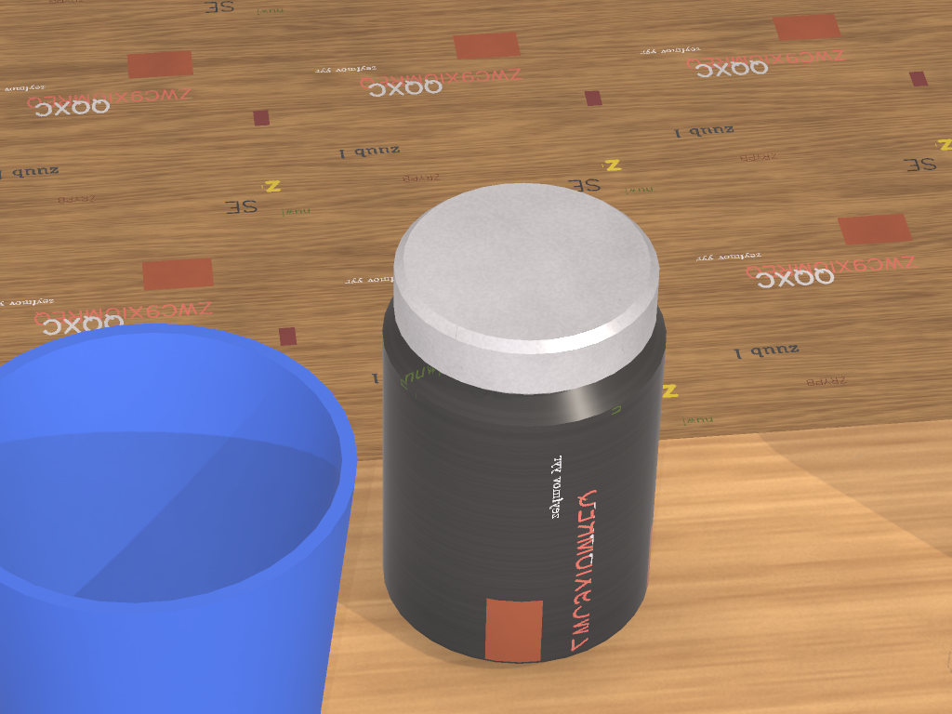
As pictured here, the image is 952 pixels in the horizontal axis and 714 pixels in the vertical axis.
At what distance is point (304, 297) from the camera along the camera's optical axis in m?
2.041

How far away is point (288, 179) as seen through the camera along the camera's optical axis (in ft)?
6.984

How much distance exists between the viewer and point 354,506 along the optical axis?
2.582ft

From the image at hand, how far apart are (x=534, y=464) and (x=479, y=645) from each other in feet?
0.189

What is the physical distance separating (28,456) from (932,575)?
8.80 inches

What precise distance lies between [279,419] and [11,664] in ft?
0.249

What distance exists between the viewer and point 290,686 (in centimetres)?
64.8

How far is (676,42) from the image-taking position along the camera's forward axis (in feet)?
7.381

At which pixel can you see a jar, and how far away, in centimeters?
(521,422), 69.4 centimeters

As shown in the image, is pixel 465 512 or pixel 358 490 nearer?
pixel 465 512

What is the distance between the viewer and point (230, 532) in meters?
0.694

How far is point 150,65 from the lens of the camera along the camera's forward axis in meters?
2.219

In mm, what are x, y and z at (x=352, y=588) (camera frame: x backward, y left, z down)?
(-766, 29, 53)

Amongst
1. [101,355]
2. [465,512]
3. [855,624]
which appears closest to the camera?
[101,355]

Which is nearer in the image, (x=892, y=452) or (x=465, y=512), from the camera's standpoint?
(x=465, y=512)

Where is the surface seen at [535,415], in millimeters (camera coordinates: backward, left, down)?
(-694, -13, 12)

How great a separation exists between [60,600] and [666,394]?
1.380 meters

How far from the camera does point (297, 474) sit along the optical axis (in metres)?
0.672
